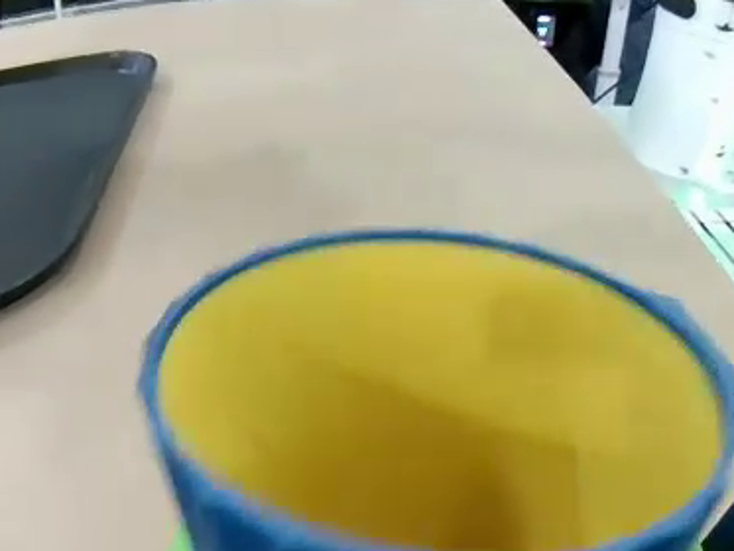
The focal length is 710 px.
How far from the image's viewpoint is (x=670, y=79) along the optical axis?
24.69 inches

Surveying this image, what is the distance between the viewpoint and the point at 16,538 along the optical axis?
0.200 meters

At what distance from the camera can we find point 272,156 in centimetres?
40.9

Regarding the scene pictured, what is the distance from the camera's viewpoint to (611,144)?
0.424m

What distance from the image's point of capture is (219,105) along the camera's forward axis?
0.476 metres

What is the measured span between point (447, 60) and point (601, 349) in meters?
0.480

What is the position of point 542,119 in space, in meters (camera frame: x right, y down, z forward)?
(0.115, -0.105, 0.456)

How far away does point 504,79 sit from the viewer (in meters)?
0.517

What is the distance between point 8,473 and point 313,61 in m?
0.411

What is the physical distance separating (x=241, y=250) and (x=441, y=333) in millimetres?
221

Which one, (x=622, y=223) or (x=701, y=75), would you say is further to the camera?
(x=701, y=75)

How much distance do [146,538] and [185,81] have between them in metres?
0.396

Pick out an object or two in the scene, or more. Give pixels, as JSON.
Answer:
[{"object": "dark blue handled mug", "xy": [433, 479]}]

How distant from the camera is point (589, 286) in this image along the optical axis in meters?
0.111

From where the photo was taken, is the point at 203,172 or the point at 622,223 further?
the point at 203,172

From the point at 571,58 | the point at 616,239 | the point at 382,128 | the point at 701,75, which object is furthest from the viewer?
the point at 571,58

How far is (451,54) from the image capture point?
563 millimetres

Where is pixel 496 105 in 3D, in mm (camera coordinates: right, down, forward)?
(87, -117, 472)
